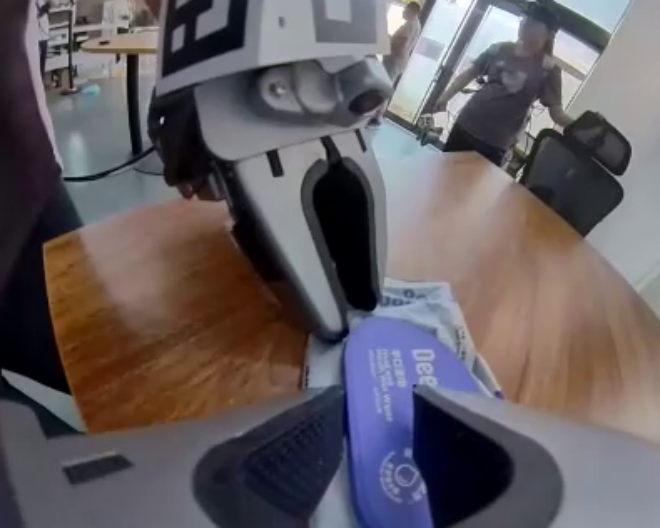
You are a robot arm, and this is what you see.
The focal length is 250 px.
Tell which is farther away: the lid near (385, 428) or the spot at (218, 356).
The spot at (218, 356).

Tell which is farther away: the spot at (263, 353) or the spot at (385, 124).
The spot at (385, 124).

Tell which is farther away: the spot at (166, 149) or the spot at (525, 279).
The spot at (525, 279).

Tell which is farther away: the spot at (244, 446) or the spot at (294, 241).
The spot at (294, 241).

